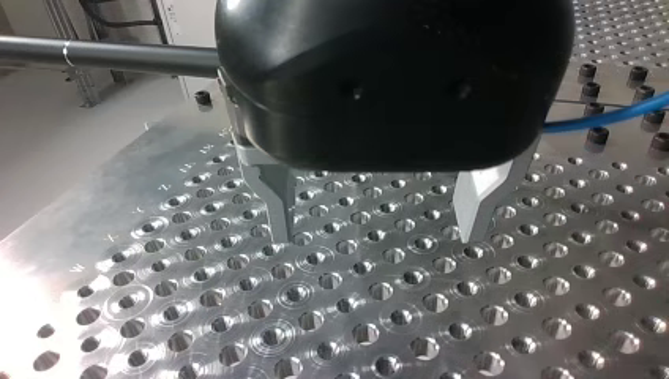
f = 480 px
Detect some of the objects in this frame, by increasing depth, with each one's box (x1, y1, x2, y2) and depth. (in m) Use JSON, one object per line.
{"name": "black bolt", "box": [587, 128, 609, 145], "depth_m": 0.248}
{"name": "black bolt", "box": [584, 103, 604, 115], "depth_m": 0.278}
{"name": "black bolt", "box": [633, 85, 655, 101], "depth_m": 0.287}
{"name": "black bolt", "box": [582, 82, 601, 98], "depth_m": 0.293}
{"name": "black bolt", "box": [628, 66, 648, 82], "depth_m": 0.305}
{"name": "black bolt", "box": [579, 63, 596, 79], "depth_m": 0.316}
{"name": "black bolt", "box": [194, 90, 211, 106], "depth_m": 0.321}

